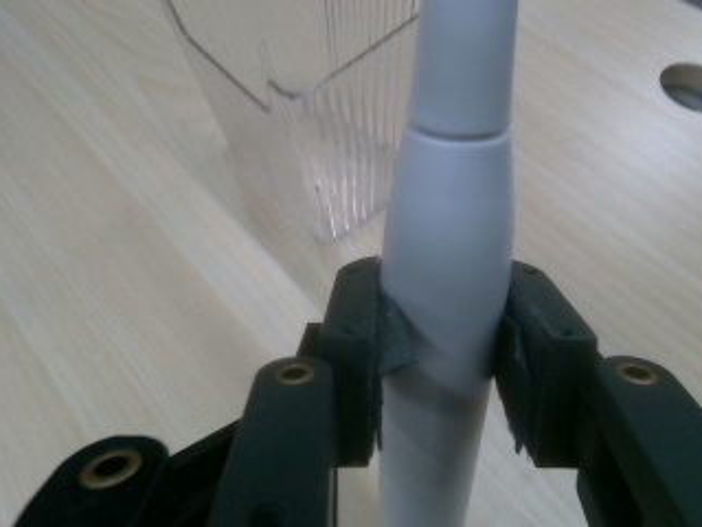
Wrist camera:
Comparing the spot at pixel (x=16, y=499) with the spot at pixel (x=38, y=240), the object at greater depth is the spot at pixel (x=38, y=240).
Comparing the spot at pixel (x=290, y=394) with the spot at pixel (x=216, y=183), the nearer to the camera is the spot at pixel (x=290, y=394).
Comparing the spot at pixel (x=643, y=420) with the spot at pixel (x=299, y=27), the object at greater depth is the spot at pixel (x=299, y=27).
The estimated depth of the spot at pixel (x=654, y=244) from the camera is 24.6 cm.
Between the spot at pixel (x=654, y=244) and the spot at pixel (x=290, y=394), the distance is 25.2 cm.
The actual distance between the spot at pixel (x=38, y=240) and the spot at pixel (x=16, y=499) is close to 13.1 cm.
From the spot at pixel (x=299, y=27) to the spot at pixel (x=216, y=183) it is 10.0 cm.
